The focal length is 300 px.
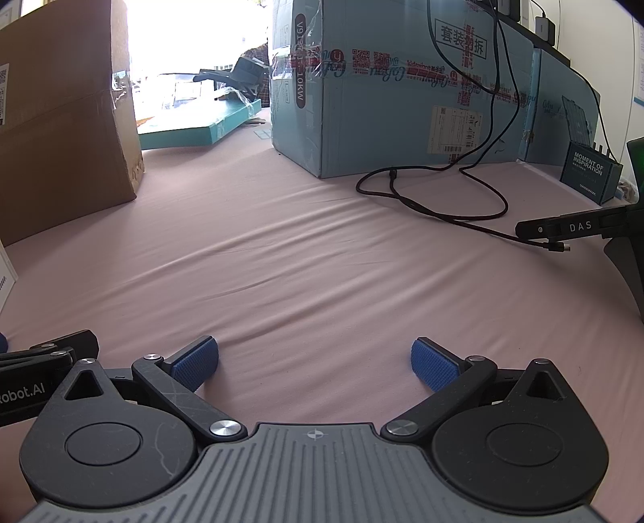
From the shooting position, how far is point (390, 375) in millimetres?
143

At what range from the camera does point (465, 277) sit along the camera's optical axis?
20.4 cm

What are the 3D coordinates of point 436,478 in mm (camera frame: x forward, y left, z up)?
(41, -22, -37)

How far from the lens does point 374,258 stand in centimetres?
22.2

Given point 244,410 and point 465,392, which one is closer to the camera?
point 465,392

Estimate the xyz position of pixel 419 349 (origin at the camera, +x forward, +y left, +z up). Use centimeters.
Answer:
(13.8, -5.3, -3.9)

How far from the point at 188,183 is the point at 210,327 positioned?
0.253 meters

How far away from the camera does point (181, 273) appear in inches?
8.15

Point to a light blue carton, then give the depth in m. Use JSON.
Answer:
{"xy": [387, 89], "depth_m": 0.311}

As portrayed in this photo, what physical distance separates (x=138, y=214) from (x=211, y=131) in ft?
0.821

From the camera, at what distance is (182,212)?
0.286 metres

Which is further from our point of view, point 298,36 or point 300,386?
point 298,36

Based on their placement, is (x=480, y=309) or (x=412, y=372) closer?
(x=412, y=372)

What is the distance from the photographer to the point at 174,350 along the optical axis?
0.152 metres

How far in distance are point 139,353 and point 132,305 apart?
45 millimetres

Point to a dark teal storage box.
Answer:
(590,173)

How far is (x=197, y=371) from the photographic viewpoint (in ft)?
0.381

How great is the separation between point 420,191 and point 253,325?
0.847ft

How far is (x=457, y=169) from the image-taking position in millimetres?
409
